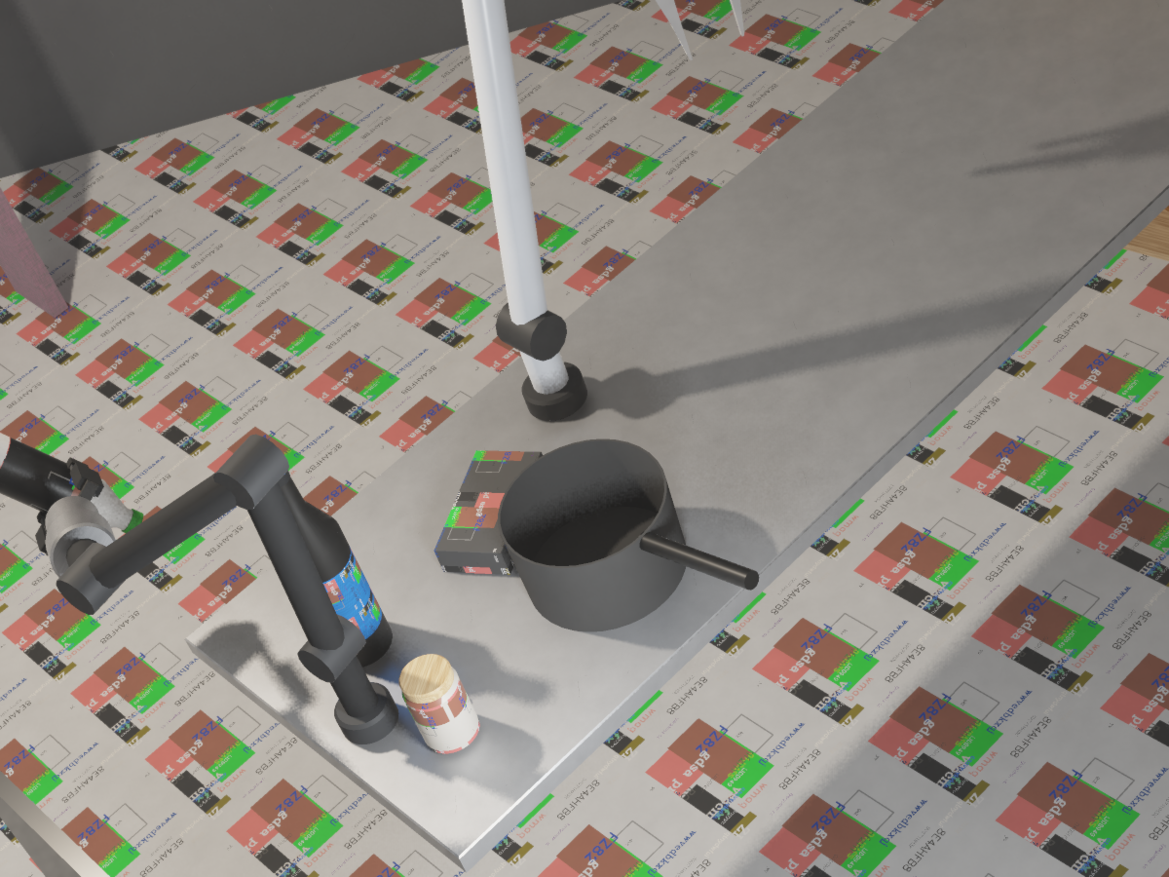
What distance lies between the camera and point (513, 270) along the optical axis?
2623 mm

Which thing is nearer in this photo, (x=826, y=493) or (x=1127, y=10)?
(x=826, y=493)

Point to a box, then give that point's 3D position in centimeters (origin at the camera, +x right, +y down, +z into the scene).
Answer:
[478, 514], at (-12.7, 9.2, 261.3)

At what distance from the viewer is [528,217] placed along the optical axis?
2588 millimetres

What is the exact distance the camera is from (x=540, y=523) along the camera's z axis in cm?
258.5

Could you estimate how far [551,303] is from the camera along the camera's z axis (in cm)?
405.5

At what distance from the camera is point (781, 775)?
10.347 ft

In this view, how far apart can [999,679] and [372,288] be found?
1.605 metres

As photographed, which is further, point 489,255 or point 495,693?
point 489,255

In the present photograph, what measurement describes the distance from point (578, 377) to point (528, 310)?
13.8cm

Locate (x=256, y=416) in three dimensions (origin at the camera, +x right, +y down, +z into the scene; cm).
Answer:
(-61.1, -4.1, 404.8)

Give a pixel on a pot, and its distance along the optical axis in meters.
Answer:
(594,523), 2.603 meters

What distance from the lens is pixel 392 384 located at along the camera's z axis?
13.159 ft

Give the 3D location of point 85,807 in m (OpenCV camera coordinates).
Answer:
(-0.797, 0.589, 3.468)

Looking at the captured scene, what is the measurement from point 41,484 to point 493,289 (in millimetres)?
1734

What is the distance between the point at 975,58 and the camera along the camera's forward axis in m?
3.061

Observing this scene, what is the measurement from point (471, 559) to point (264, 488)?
470 millimetres

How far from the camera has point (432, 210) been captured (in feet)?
14.310

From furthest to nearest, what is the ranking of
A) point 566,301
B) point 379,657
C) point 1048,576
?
1. point 566,301
2. point 1048,576
3. point 379,657
